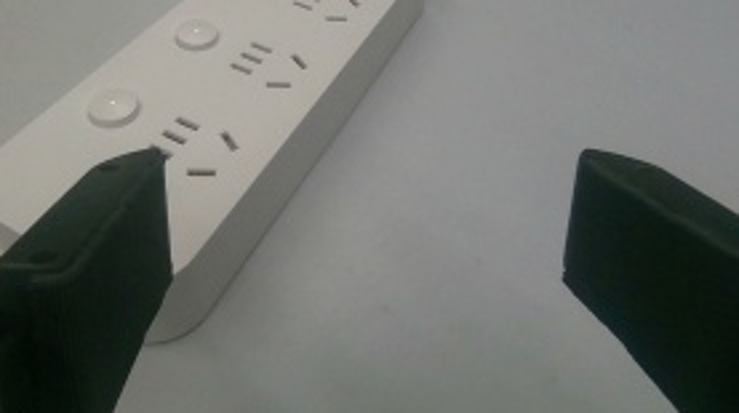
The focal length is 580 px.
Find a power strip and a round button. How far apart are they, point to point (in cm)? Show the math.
Power strip: at (230, 89), depth: about 18.2 cm
Round button: at (113, 107), depth: about 17.0 cm
Difference in the image plane: about 3.4 cm
Depth difference = 18.2 - 17.0 = 1.2 cm
Distance = sqrt(difference in the image plane^2 + depth difference^2) = sqrt(3.4^2 + 1.2^2) = 3.6 cm
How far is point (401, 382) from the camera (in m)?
0.156
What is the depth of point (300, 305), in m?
0.169
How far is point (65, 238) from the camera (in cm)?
7.1
